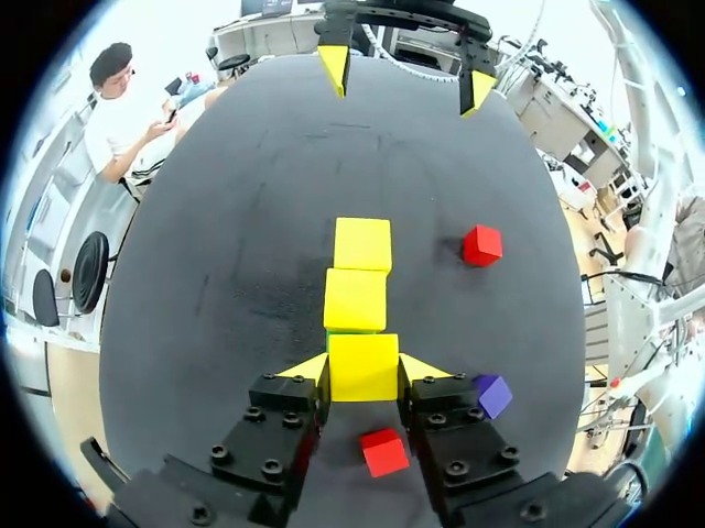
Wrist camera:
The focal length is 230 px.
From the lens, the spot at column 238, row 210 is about 224 millimetres away.
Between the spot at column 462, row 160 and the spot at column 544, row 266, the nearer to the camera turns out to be the spot at column 544, row 266.
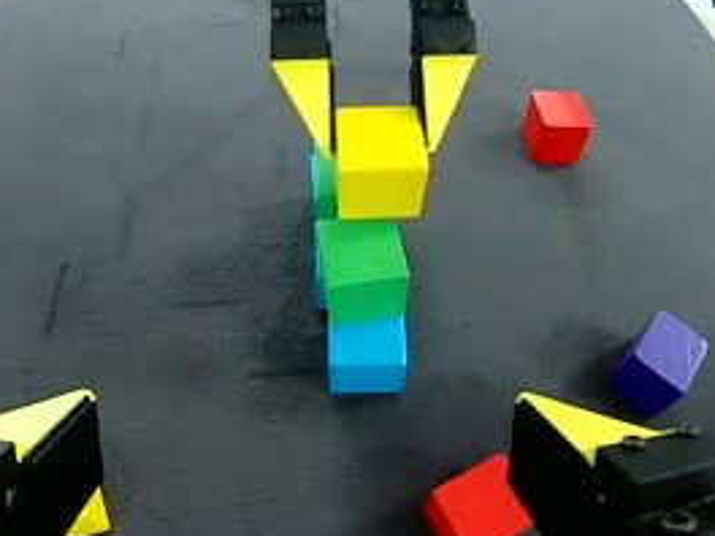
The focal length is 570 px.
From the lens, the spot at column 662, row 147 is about 329 millimetres away.
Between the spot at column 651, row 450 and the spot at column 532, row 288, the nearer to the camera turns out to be the spot at column 651, row 450.
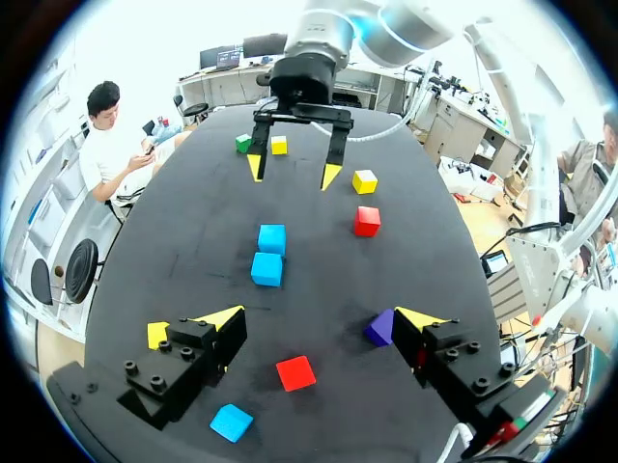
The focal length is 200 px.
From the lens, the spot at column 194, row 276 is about 232 millimetres away.
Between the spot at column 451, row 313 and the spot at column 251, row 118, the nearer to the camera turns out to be the spot at column 451, row 313.
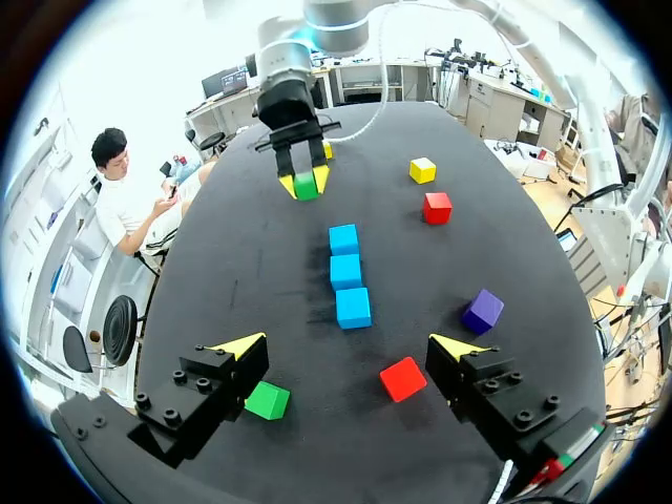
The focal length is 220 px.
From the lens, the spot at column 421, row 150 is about 391 millimetres away.
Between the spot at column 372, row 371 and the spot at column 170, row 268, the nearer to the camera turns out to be the spot at column 372, row 371.
